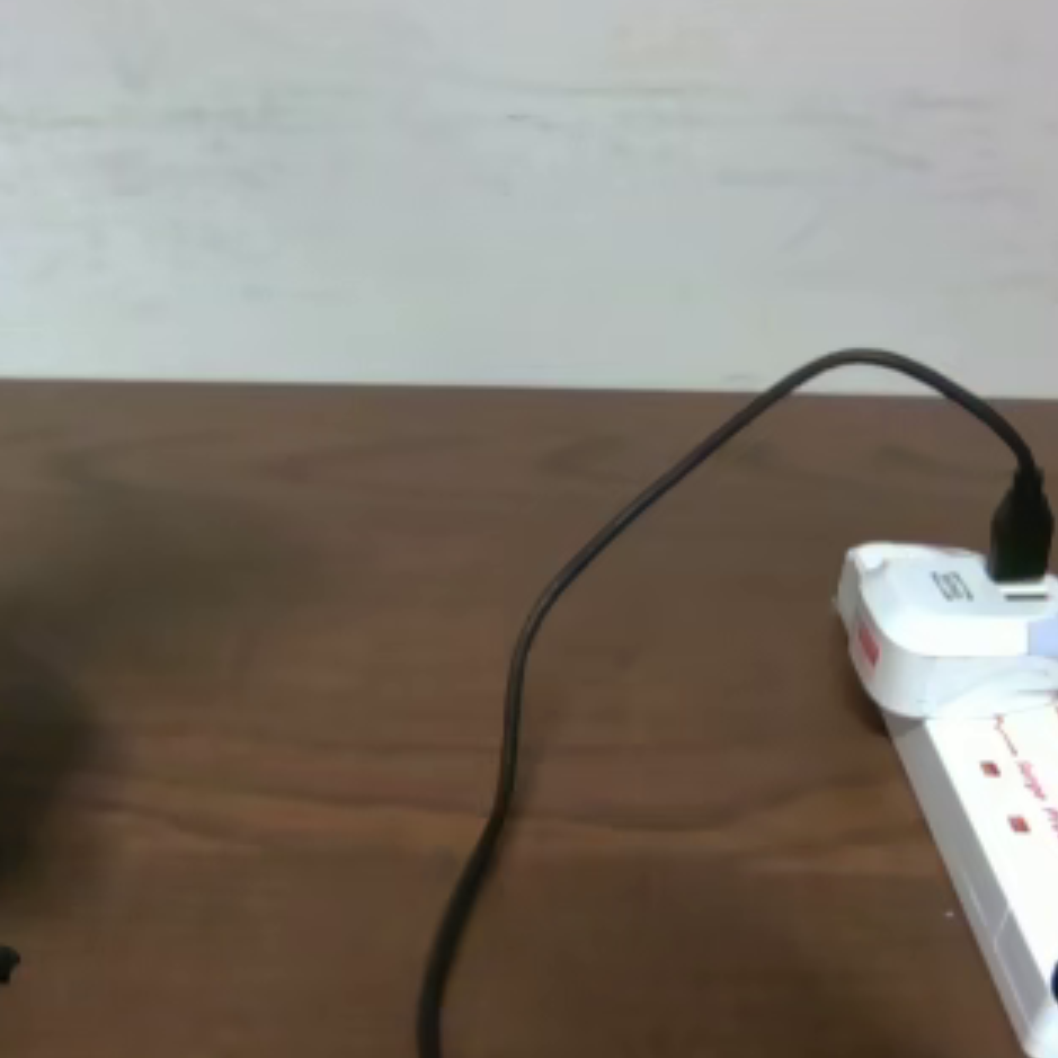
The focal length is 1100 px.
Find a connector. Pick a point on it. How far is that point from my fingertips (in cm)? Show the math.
Where the fingertips would meet: at (491, 986), depth ≈ 9.5 cm
Connector: at (1019, 559), depth ≈ 32.7 cm
Ahead = object depth − fingertip depth = 32.7 − 9.5 = 23.2 cm
Right of the fingertips ≈ 15.8 cm
Down from the fingertips ≈ -4.2 cm
Distance = √(ahead² + right² + down²) = √(23.2² + 15.8² + (-4.2)²) = 28.4 cm
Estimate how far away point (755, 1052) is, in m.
0.264
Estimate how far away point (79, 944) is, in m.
0.292
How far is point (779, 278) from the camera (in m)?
0.562
